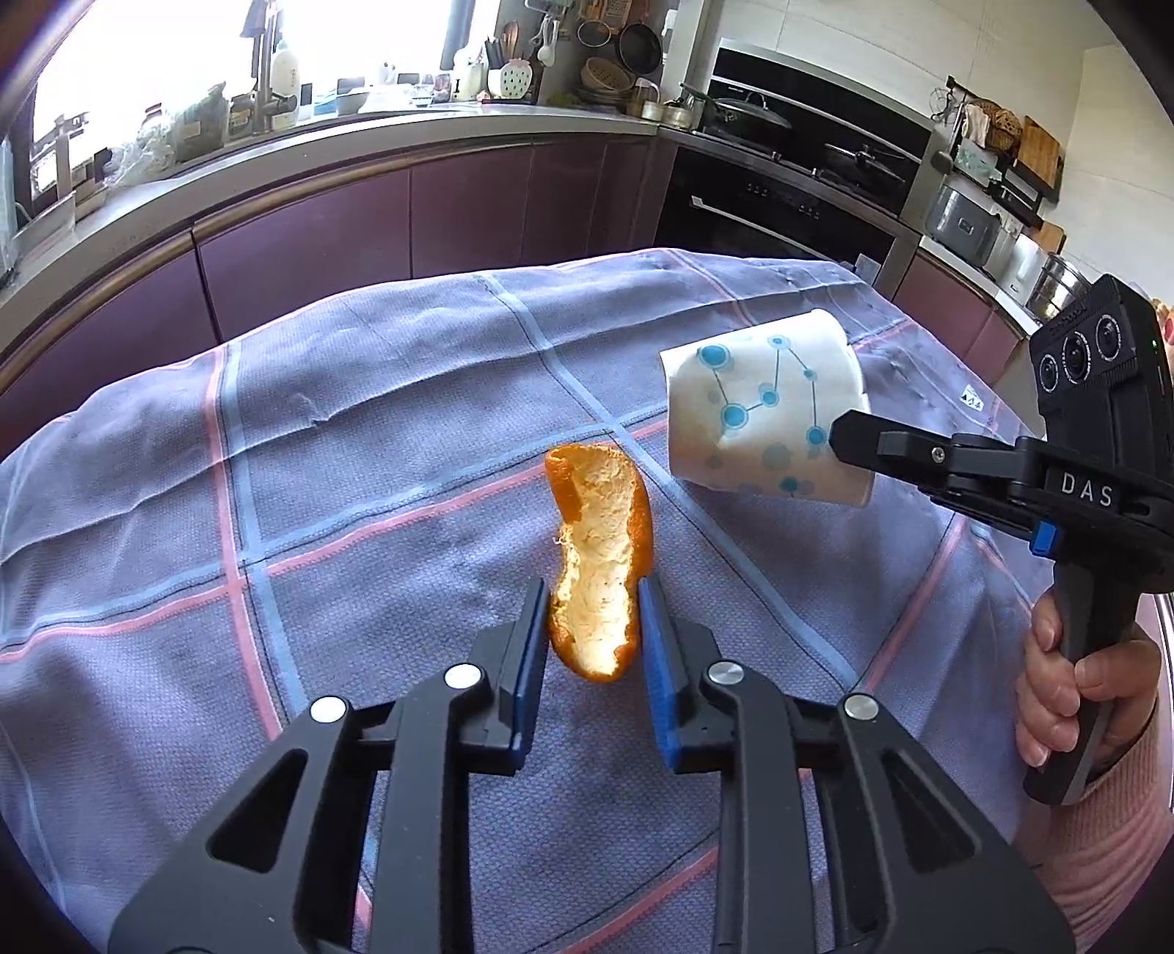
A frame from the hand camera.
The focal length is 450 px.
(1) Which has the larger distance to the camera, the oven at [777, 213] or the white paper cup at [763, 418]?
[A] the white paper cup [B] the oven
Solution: B
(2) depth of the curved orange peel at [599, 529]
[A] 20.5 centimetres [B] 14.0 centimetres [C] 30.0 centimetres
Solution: B
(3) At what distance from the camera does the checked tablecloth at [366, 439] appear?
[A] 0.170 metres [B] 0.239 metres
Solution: A
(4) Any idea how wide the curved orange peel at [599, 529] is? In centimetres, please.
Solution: 2.7 centimetres
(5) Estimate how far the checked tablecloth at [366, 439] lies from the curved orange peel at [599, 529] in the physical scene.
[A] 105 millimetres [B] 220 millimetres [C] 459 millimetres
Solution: A
